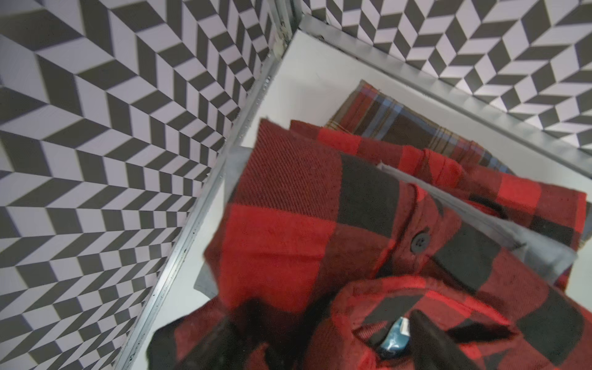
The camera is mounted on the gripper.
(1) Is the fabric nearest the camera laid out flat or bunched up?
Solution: Bunched up
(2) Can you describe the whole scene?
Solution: The camera looks down at a pile of red-and-black checked fabric, with a dark button visible on it. Behind it are more checked fabric, some grey material and a brown-and-blue plaid piece on a white surface. The surrounding walls carry a black-and-white geometric pattern with metallic-looking edging.
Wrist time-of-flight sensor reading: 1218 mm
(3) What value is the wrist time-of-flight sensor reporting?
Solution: The wrist time-of-flight sensor is reporting 1218 mm.
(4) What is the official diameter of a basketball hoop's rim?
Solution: A regulation basketball rim is 18 inches (about 46 cm) in diameter.
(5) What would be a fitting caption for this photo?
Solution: Checked clothing lies in a white-bottomed bin lined with a bold geometric pattern.
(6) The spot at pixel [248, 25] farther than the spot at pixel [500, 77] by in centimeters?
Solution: 4 centimeters.
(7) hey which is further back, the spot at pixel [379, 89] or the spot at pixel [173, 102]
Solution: The spot at pixel [379, 89].
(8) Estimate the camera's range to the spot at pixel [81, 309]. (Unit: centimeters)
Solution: 26 centimeters.
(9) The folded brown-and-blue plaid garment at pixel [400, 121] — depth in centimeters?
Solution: 26 centimeters.
